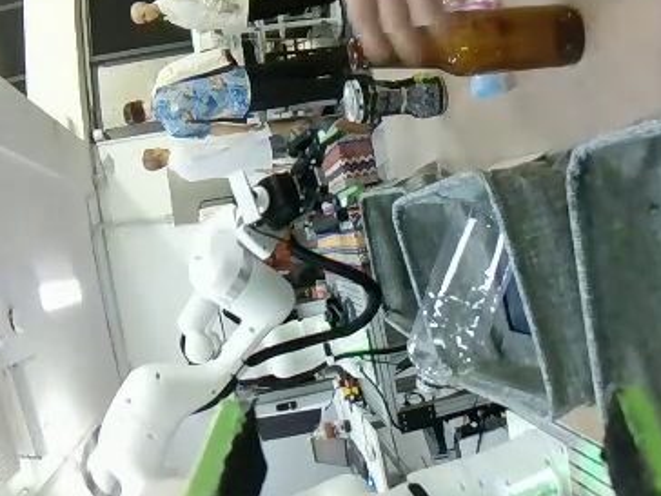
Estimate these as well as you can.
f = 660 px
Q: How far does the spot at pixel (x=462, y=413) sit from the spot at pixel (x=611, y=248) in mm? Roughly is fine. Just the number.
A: 2426
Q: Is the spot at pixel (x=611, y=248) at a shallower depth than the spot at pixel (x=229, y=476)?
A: No
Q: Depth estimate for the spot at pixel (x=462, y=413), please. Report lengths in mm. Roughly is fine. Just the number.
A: 2686
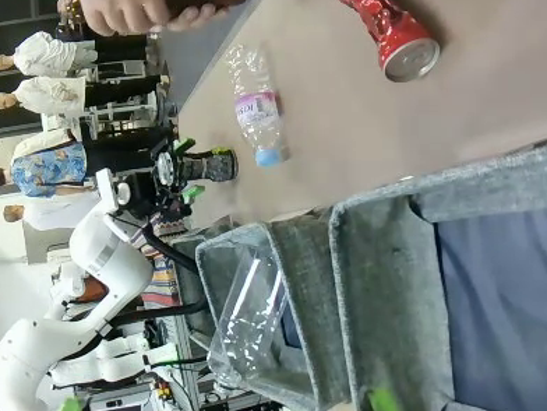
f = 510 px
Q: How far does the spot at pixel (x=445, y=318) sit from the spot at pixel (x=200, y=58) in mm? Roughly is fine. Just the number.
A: 3338
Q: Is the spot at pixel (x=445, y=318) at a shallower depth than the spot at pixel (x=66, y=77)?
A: Yes
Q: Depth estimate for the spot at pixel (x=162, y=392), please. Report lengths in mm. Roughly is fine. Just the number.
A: 2875
